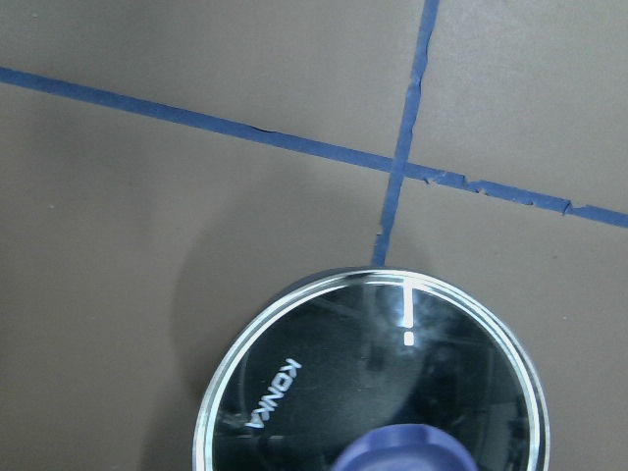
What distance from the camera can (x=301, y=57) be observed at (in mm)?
312

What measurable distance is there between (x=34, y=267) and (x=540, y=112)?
362 millimetres

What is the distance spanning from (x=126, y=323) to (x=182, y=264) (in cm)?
5.4

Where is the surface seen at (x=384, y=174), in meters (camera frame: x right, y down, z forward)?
(0.048, -0.044, 0.317)

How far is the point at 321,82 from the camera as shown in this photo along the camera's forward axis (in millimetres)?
313

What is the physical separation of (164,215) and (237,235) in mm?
50

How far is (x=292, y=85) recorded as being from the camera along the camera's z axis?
0.31m

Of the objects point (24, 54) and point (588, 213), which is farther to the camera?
point (588, 213)

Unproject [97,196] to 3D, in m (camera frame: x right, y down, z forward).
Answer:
(-0.144, -0.027, 0.302)

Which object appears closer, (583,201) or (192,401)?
(192,401)

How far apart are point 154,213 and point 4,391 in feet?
0.50

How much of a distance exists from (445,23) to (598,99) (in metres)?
0.12

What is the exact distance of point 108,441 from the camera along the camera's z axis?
30.3cm

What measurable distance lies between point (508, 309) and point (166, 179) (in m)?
0.25

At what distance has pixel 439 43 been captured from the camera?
0.32m

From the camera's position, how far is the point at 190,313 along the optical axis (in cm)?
30.7

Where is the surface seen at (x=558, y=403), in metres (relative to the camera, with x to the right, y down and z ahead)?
(0.176, 0.119, 0.327)

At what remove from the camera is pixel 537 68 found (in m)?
0.32

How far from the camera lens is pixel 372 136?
1.037ft

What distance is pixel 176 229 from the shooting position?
306 mm

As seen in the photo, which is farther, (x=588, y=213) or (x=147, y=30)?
(x=588, y=213)
